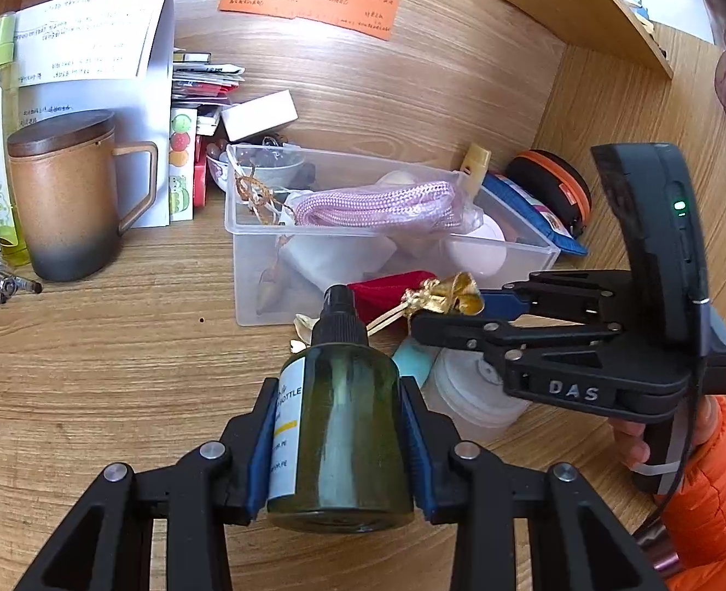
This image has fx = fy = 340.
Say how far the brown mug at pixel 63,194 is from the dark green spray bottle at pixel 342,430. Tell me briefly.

Roughly 0.222 m.

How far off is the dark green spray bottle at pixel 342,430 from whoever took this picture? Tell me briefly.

I'd estimate 0.082 m.

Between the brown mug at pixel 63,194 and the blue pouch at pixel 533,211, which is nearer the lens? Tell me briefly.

The brown mug is nearer.

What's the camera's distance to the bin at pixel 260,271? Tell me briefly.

I'd say 0.181 m.

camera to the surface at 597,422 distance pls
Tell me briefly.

It's roughly 0.212 m from the lens.

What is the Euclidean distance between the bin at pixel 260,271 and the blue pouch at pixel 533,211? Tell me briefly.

Just about 0.378 m.

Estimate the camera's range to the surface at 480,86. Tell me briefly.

Depth: 0.415 m.

